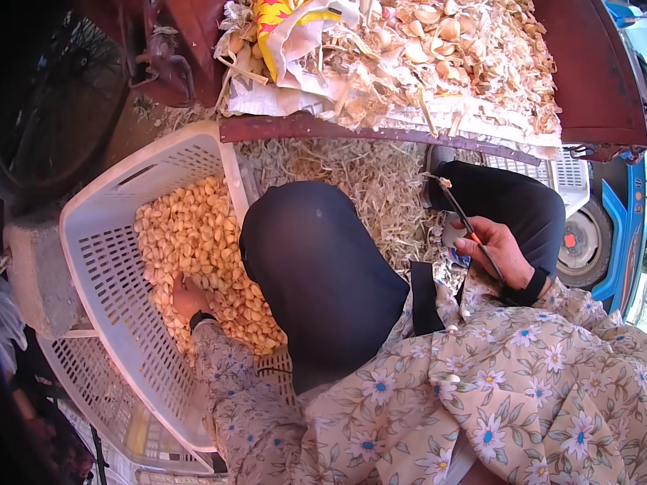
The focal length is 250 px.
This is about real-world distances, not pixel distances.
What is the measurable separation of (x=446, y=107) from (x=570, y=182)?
1017 mm

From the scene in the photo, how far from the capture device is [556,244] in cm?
28.4

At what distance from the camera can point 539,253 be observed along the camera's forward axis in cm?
29.2

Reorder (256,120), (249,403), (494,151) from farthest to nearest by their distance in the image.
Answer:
(494,151) > (249,403) > (256,120)

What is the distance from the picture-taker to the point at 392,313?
25.6 centimetres

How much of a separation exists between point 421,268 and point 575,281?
1130 mm

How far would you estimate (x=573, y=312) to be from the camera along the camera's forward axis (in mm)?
179

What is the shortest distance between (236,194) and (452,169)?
55.8 centimetres

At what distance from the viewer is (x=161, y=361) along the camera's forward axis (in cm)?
41.4

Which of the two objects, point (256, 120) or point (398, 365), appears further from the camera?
point (256, 120)

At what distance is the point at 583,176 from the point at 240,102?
1215mm

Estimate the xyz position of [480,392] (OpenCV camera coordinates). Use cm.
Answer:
(8.8, 9.0, 10.4)

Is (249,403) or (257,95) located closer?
(257,95)

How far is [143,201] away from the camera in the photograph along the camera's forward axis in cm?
49.0

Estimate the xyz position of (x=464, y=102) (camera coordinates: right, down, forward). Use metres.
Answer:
(0.151, -0.161, 0.213)

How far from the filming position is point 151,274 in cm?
47.8

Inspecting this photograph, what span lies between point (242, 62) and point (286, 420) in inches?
13.82

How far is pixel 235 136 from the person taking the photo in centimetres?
22.3

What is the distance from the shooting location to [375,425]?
14.3 cm

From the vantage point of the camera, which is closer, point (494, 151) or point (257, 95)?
point (257, 95)

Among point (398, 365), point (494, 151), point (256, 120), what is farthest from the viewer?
point (494, 151)

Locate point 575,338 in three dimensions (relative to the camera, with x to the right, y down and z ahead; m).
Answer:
(0.206, 0.082, 0.113)

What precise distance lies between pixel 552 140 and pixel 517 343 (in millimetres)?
357
